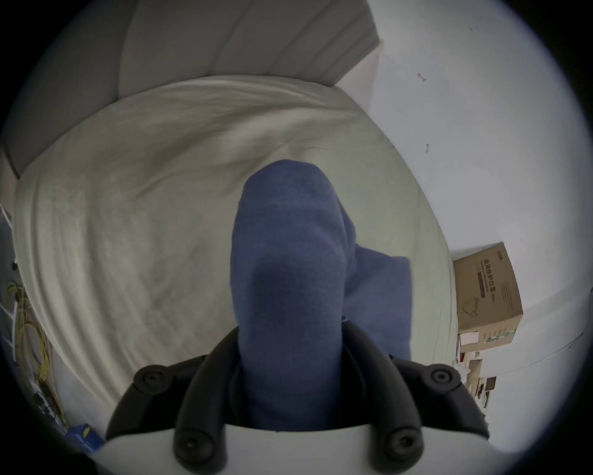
Compute the norm of the vector from the spot at pixel column 373, row 122 to the spot at pixel column 409, row 164. In inches, please.
Answer:
12.7 inches
The spot at pixel column 450, row 276 — depth? In inches, please.
Answer:
28.7 inches
Of the two, the spot at pixel column 429, row 166 and the spot at pixel column 433, row 138, which one is farther back?
Answer:
The spot at pixel column 429, row 166
So is the spot at pixel column 373, row 122 further from the camera than 20 inches, would you say?
Answer:
Yep
Give me the range from the camera to the spot at pixel column 409, row 164. In inches, please.
Answer:
32.2 inches
